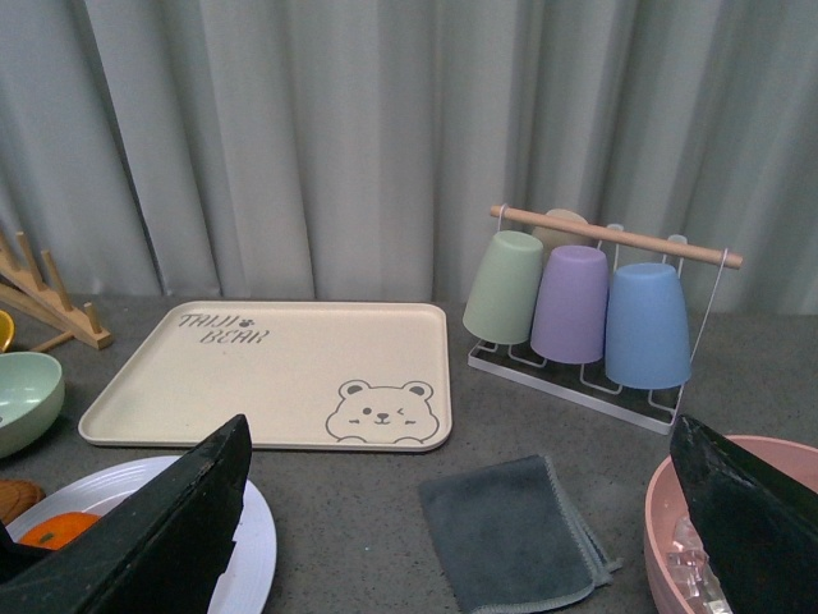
end effector line-up move for the grey cloth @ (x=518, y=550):
7.5 cm right, 28.4 cm down
end effector line-up move for the plate @ (x=243, y=587):
12.3 cm left, 26.9 cm down
distance from camera to the grey cloth:
39.0 cm
fingertip plane to the plate @ (x=243, y=587):
13.1 cm
